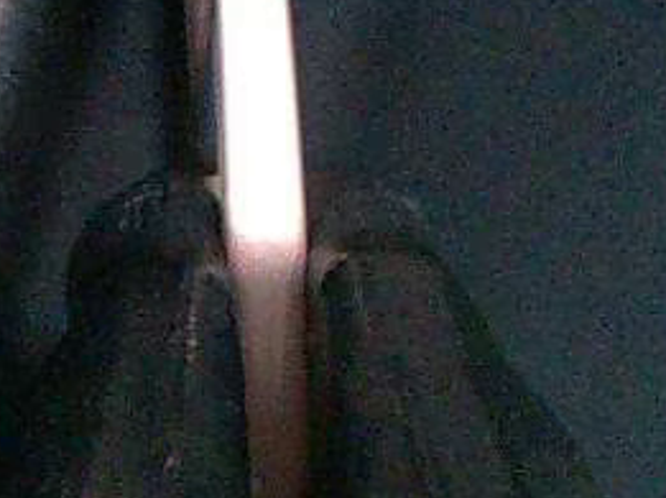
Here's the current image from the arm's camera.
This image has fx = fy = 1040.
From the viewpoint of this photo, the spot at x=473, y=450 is 66 millimetres away.
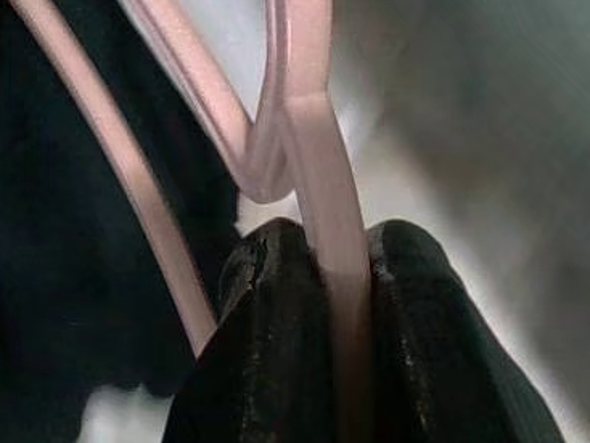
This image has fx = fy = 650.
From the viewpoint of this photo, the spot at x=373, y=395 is 72 millimetres away.
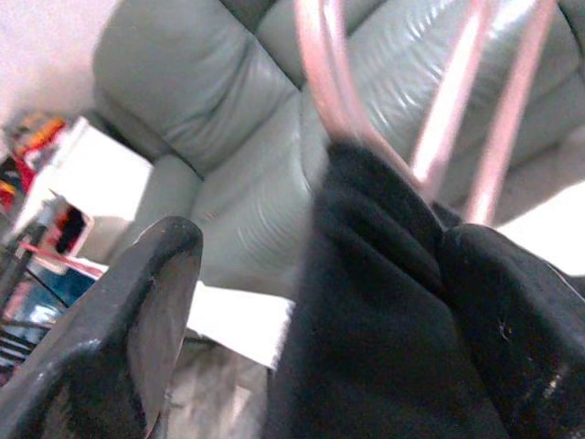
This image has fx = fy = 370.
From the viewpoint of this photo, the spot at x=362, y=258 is 88 millimetres away.
